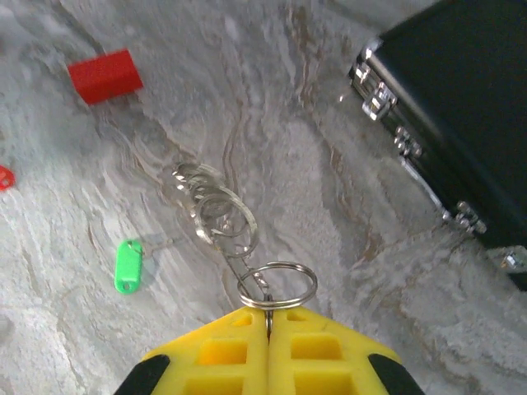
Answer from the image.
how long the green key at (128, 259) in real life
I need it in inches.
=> Maybe 1.9 in.
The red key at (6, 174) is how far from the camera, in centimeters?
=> 30.2 cm, roughly.
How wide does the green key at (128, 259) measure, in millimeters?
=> 24 mm wide.
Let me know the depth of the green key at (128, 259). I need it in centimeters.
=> I'd say 29.4 cm.
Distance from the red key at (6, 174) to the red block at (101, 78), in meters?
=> ~0.128 m
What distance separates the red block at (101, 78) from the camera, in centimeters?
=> I'd say 30.9 cm.
